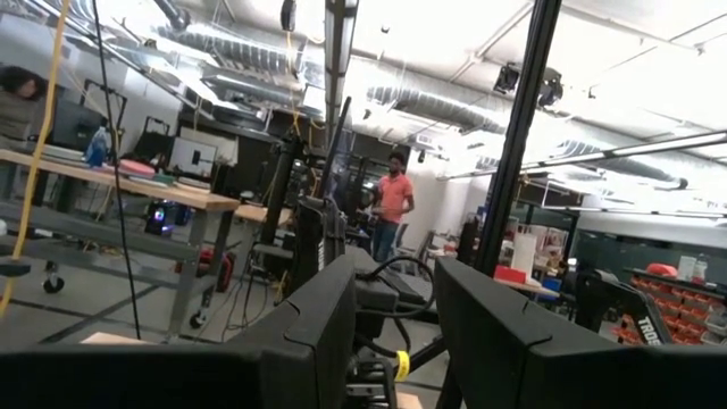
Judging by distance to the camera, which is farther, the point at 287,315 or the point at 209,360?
the point at 287,315

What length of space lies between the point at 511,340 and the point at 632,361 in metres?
0.025

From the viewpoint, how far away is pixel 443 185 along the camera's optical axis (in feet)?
18.338

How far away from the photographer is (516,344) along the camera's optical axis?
0.200ft

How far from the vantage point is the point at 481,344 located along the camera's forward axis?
0.245 feet

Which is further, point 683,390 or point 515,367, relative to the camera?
point 515,367

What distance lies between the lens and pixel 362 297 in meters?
0.481

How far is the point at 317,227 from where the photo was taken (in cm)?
68.9

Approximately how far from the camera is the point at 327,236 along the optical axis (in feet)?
2.118

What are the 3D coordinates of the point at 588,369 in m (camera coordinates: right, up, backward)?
(0.028, -0.020, -0.045)

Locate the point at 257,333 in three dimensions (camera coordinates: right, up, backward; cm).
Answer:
(-1.8, -2.1, -6.2)

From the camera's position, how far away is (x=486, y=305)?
0.073 metres

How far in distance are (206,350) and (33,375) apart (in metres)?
0.016

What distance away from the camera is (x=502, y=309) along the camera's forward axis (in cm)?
7.0
